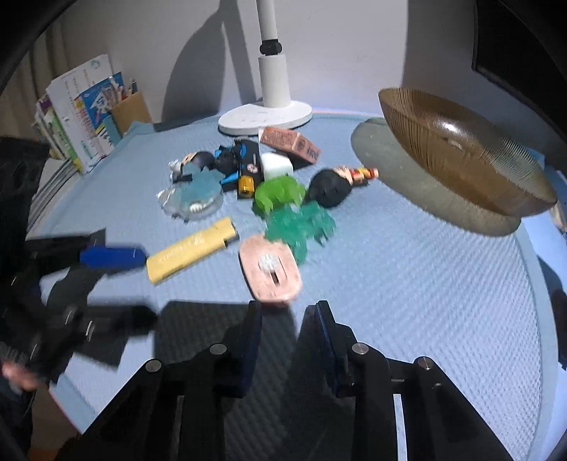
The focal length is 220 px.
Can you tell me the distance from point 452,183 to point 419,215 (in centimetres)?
4.7

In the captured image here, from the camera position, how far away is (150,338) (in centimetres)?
12.2

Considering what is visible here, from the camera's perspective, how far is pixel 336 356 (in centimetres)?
7.4

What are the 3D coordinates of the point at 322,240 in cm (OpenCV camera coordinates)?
(2.7, -0.7, 16.0)

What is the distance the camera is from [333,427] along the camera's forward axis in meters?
0.086

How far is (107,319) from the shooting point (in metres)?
0.073

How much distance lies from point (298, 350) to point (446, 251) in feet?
0.456

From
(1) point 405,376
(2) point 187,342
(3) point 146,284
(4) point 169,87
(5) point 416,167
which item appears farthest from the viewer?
(4) point 169,87

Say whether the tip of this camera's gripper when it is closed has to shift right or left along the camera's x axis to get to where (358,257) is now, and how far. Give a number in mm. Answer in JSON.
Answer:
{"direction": "right", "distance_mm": 51}

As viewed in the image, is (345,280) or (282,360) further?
(345,280)

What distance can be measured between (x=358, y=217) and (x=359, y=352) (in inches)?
4.80

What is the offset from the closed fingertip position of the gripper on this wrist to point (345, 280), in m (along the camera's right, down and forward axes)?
(0.038, -0.016, 0.010)

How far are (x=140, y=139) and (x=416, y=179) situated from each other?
1.683 feet

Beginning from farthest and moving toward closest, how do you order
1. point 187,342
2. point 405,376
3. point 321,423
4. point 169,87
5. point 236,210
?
point 169,87 > point 236,210 > point 187,342 > point 321,423 > point 405,376

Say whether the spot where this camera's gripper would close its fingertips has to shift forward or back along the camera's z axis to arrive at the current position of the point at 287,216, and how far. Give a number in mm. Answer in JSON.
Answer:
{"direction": "forward", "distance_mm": 28}

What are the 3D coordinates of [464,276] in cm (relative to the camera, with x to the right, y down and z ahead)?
(14.0, 2.1, 12.8)

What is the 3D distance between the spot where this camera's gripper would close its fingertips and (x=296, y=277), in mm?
21

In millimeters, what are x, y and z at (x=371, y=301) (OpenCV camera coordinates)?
(54, 33, 128)

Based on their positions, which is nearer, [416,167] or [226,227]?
[226,227]

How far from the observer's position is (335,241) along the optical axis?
158 mm

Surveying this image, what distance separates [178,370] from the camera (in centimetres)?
6.5

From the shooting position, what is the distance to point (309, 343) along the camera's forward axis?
117 millimetres

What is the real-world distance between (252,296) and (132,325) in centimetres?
7.8

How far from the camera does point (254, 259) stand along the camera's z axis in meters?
0.142

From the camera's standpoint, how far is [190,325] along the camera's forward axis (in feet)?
0.421

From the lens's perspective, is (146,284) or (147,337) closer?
(147,337)

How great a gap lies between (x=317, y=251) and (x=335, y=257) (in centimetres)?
1.4
